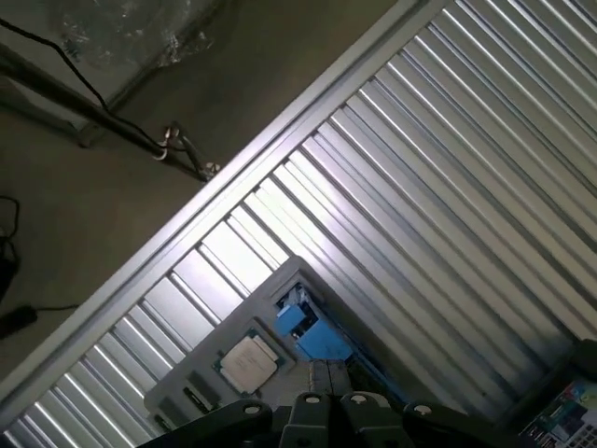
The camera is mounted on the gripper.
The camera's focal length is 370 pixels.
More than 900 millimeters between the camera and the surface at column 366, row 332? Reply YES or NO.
NO
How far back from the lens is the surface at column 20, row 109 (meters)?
1.081 meters
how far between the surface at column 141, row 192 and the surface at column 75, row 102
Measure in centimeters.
92.0 centimeters
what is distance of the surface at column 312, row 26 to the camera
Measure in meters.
1.213 meters
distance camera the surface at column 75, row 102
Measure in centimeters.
32.8 centimeters
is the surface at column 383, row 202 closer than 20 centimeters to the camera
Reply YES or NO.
NO
